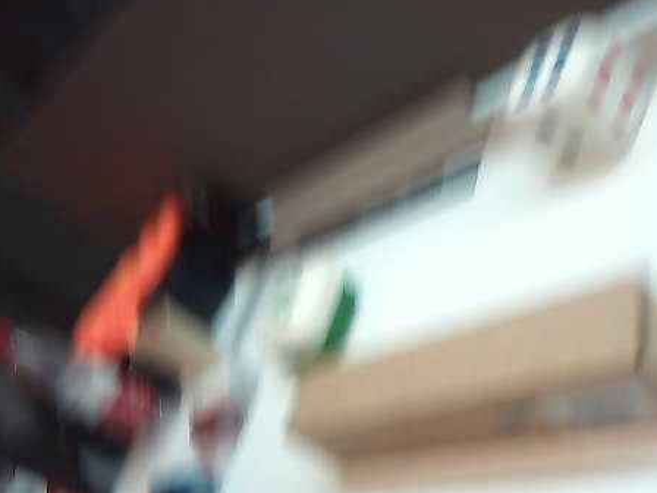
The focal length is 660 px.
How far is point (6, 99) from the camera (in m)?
0.963
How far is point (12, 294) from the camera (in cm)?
104.2
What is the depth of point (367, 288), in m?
0.705
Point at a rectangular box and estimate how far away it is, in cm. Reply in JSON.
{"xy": [602, 360], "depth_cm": 34.1}
